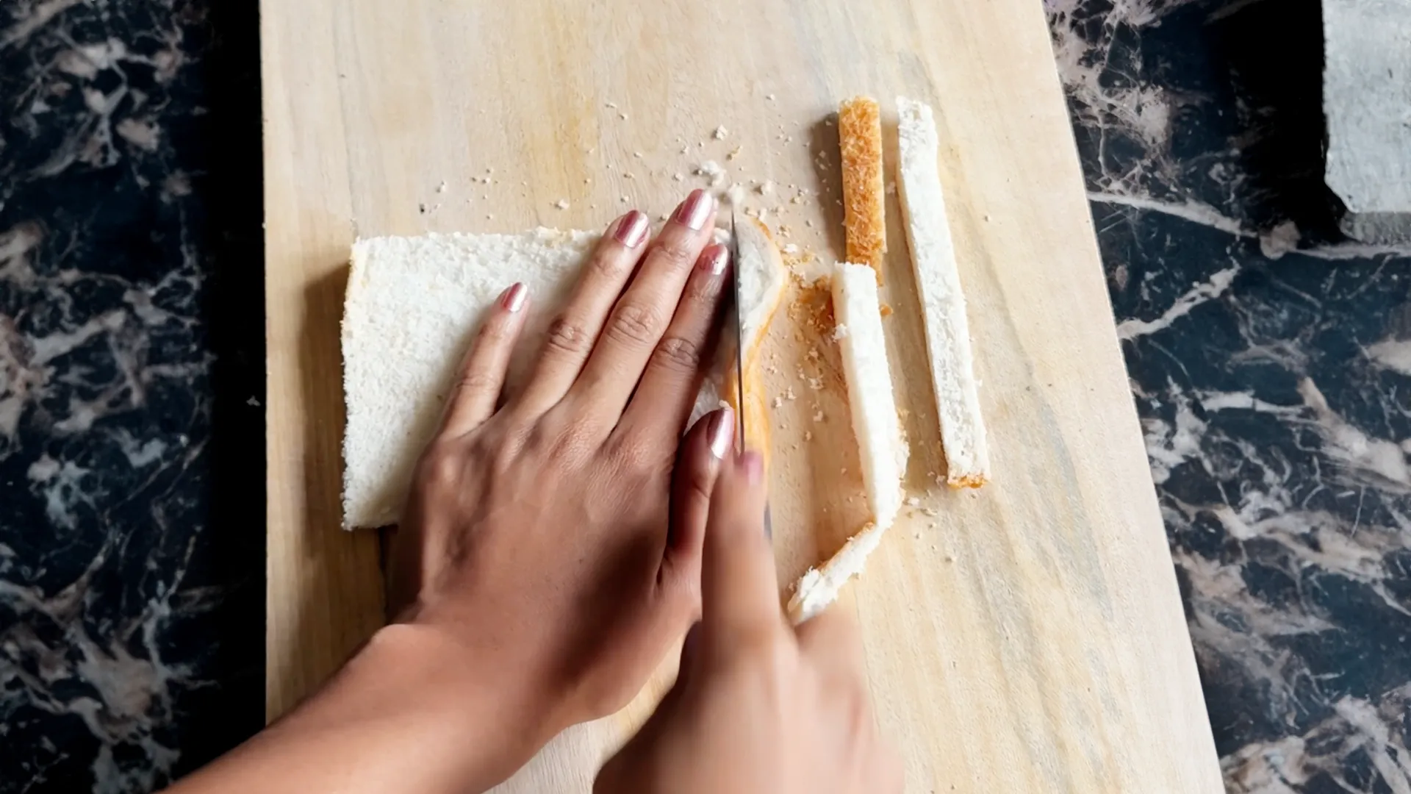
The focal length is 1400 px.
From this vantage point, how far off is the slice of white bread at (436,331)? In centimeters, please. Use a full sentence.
From the viewpoint of this photo, the slice of white bread at (436,331) is 46.7 centimeters away.
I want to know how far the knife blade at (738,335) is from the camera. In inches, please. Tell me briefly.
The knife blade at (738,335) sits 17.1 inches from the camera.
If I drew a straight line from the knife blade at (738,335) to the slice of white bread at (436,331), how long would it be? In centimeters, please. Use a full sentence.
The knife blade at (738,335) and the slice of white bread at (436,331) sit about 10.5 centimeters from each other.
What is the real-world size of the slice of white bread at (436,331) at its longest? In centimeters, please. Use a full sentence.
Physically, the slice of white bread at (436,331) is about 15.0 centimeters in length.
